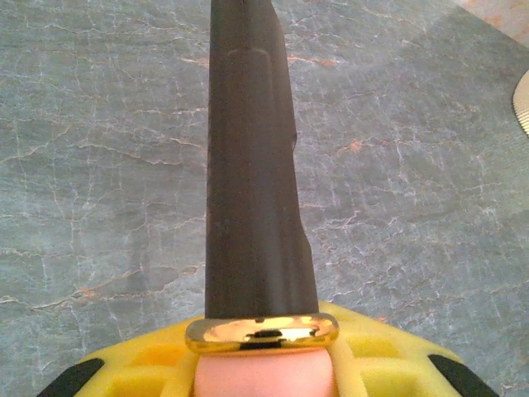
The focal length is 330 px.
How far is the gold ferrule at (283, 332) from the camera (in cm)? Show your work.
True span: about 2.9 cm
Edges: (185, 337), (338, 330)
Apparent span = sqrt((338 - 185)^2 + (337 - 330)^2) = 153 px
Depth = focal length * true span / apparent span = 330 * 2.9 / 153 = 6.3 cm
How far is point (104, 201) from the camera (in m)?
0.219
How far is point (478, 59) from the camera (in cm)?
50.7
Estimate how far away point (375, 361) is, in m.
0.061
